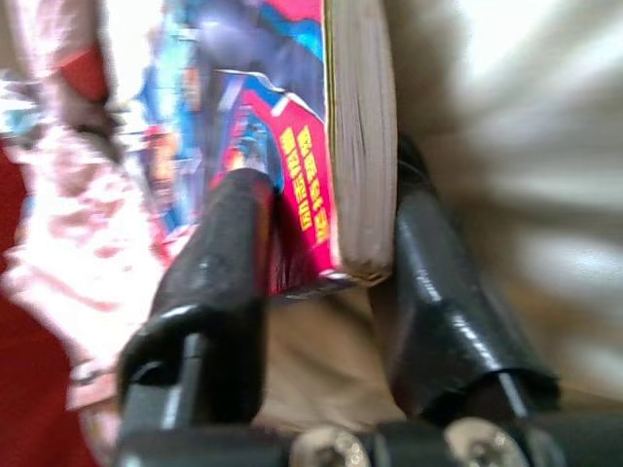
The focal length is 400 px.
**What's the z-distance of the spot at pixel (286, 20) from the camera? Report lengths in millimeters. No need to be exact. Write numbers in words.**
eighty-three millimetres

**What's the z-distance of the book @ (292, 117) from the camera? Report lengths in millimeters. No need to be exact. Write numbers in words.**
eighty-two millimetres

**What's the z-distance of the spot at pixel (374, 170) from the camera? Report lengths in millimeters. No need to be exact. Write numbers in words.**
sixty-six millimetres

